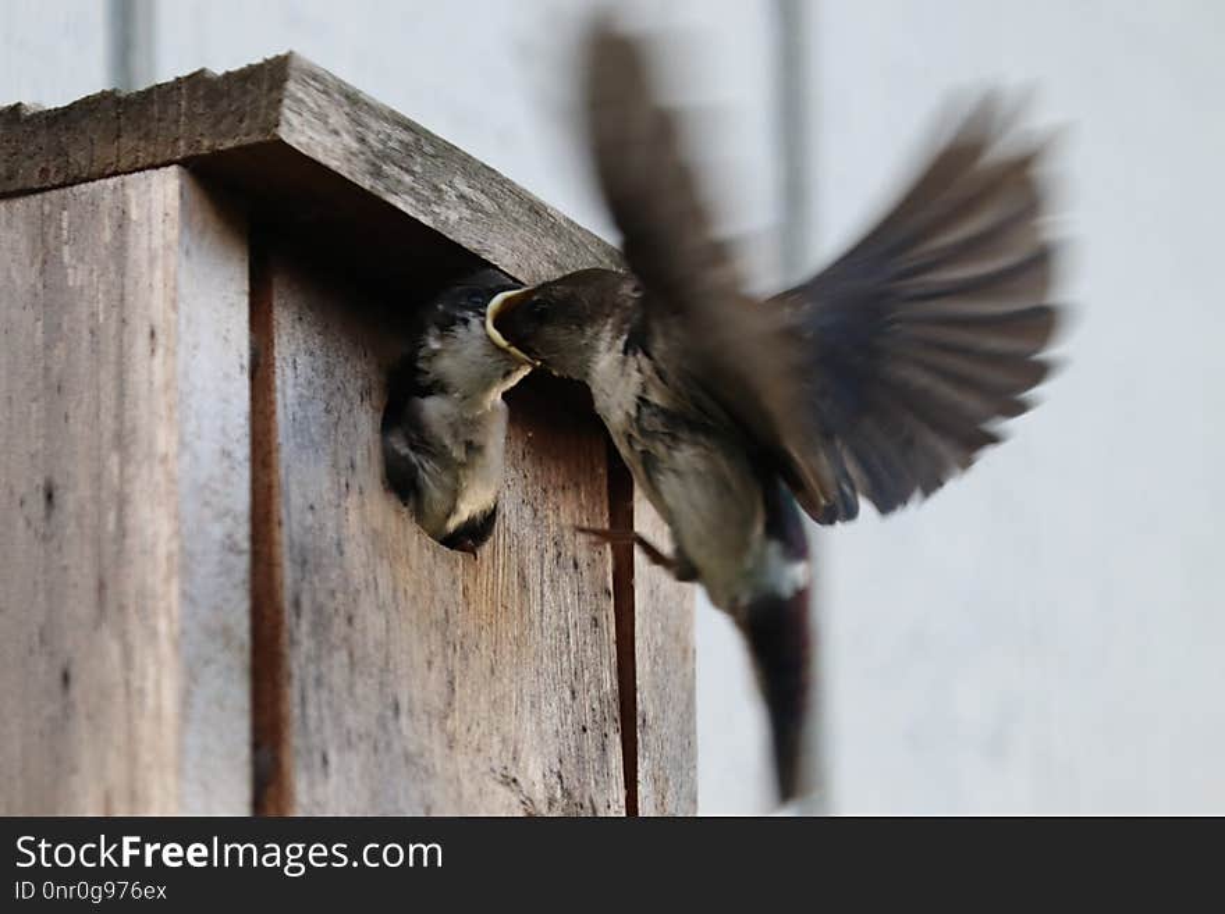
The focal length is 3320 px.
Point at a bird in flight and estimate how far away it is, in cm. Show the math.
Position in the image: (792, 359)
Endpoints: (636, 543), (998, 103)
Span in the image = sqrt((998 - 636)^2 + (543 - 103)^2) = 570 px
Real span: about 13.6 cm
Distance = focal length * real span / span in the image = 3320 * 13.6 / 570 = 79.2 cm
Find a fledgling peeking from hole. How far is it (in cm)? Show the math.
Position in the image: (451, 415)
Endpoints: (443, 543), (465, 278)
Span in the image = sqrt((465 - 443)^2 + (543 - 278)^2) = 266 px
Real span: about 6.4 cm
Distance = focal length * real span / span in the image = 3320 * 6.4 / 266 = 79.9 cm
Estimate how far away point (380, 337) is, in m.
0.803
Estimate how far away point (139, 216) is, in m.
0.736
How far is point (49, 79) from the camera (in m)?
0.901
